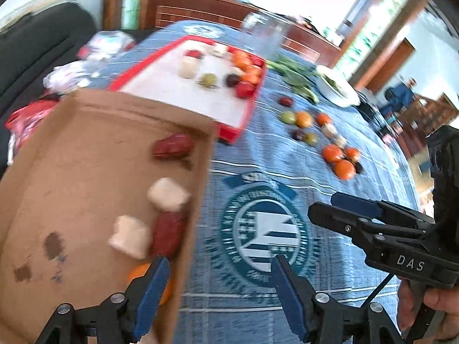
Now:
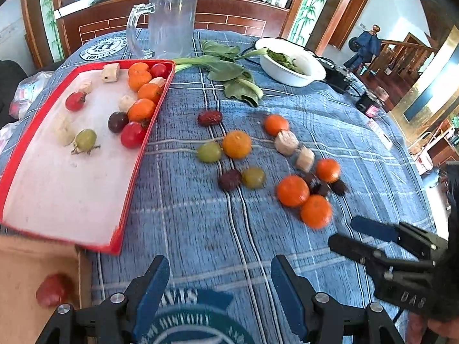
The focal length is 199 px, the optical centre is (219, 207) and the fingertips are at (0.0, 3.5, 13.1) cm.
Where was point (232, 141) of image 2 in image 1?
[301, 115]
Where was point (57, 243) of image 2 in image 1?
[200, 115]
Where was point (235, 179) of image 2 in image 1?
[301, 135]
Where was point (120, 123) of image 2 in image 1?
[233, 81]
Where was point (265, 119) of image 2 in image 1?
[318, 114]
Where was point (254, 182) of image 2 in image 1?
[311, 141]
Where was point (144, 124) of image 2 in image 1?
[253, 87]
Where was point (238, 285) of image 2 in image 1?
[301, 189]
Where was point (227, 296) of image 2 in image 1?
[294, 193]
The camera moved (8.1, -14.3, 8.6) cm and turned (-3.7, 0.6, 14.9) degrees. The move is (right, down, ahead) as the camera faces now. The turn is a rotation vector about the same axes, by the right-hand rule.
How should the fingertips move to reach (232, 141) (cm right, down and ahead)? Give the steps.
Same point in image 1: (301, 115)
Lens distortion: too large to triangulate
Depth ≈ 20.8 cm
Right of the camera ≈ 1.4 cm
Down from the camera ≈ -7.2 cm
From the fingertips = (right, down, depth) - fingertips = (1.4, -7.2, 20.8) - (0.0, 3.5, 13.1) = (1.4, -10.7, 7.7) cm
Between the fingers? no
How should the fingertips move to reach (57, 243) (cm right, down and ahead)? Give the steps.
Same point in image 1: (200, 115)
Lens distortion: too large to triangulate
Depth ≈ 12.1 cm
Right of the camera ≈ -13.4 cm
Down from the camera ≈ 3.0 cm
From the fingertips = (right, down, depth) - fingertips = (-13.4, 3.0, 12.1) - (0.0, 3.5, 13.1) = (-13.4, -0.5, -1.0) cm
Between the fingers? no
